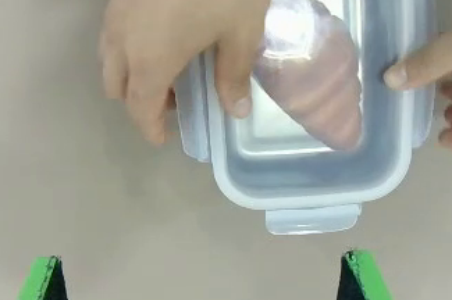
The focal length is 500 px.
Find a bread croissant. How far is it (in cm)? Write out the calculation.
Pixel: (324, 78)
Edges: (278, 104), (346, 30)
Size in the image = sqrt((346 - 278)^2 + (104 - 30)^2) = 100 px
Real size: about 6.8 cm
Distance from the camera = focal length * real size / size in the image = 500 * 6.8 / 100 = 34.0 cm
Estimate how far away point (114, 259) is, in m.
0.411
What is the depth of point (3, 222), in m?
0.408
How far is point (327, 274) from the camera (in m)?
0.407
